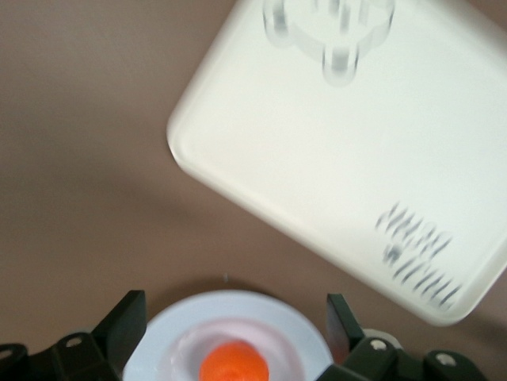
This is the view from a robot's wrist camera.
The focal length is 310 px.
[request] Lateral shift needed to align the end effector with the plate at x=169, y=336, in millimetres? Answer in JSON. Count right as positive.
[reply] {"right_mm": -78}
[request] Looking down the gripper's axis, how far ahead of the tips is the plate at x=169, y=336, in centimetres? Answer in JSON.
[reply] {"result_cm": 13.9}
